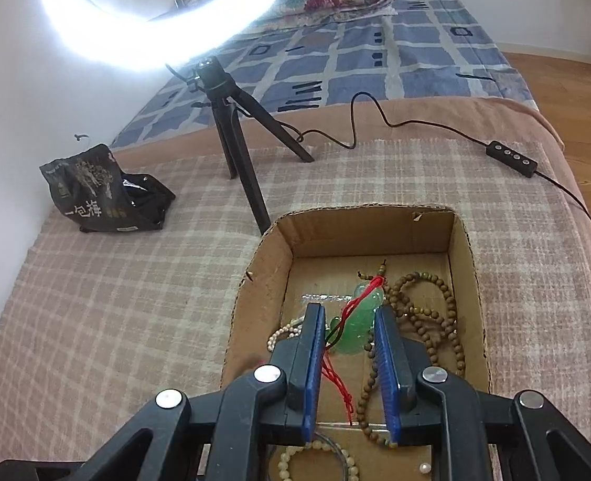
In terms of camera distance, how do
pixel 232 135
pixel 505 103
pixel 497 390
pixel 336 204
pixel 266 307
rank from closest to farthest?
pixel 497 390, pixel 266 307, pixel 232 135, pixel 336 204, pixel 505 103

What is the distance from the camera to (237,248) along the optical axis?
374 millimetres

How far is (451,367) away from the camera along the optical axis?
0.219 metres

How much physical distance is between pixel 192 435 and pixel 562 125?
122.2 cm

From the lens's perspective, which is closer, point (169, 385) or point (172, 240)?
point (169, 385)

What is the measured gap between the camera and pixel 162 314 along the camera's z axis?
1.138ft

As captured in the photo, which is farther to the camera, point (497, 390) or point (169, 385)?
point (169, 385)

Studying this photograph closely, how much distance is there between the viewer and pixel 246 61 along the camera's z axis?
2.667 ft

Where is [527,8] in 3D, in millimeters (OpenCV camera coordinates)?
(1021, -1083, 901)

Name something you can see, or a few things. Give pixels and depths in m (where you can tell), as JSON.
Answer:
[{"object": "black snack bag", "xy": [100, 191], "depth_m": 0.415}, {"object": "black tripod", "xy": [236, 136], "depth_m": 0.325}, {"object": "cream bead bracelet", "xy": [315, 475]}, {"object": "green jade pendant", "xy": [361, 321]}]

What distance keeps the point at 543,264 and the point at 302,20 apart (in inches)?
40.24

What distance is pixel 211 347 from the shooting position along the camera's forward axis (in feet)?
0.996

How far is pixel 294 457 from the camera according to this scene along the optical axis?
0.215m

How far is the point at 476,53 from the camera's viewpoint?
56.3 cm

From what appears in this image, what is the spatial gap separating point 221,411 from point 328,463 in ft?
0.631

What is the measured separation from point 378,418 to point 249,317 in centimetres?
13.0

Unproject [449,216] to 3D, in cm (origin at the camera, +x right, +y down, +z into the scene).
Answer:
(12.6, -1.9, 24.4)

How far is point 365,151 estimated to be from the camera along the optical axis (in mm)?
409
